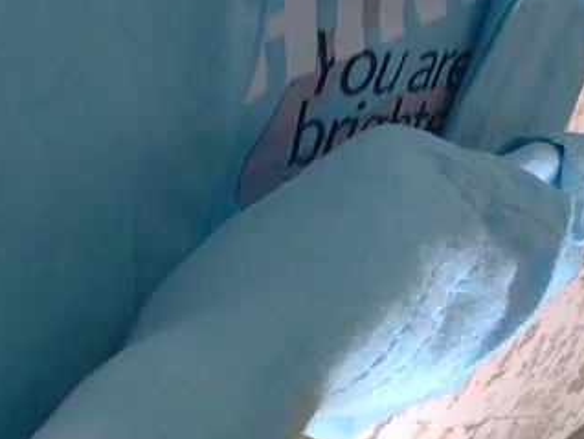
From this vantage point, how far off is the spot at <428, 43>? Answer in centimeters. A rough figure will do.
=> Its depth is about 22 cm.
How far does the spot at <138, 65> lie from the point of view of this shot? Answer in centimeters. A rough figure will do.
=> The camera is 15 cm from the spot at <138, 65>.
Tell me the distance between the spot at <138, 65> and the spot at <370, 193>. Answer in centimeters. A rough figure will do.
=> Just about 7 cm.
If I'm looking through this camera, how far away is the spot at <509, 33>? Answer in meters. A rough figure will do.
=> It's roughly 0.24 m from the lens.
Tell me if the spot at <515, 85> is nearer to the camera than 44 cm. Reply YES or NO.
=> YES
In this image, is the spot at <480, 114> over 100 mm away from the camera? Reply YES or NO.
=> YES
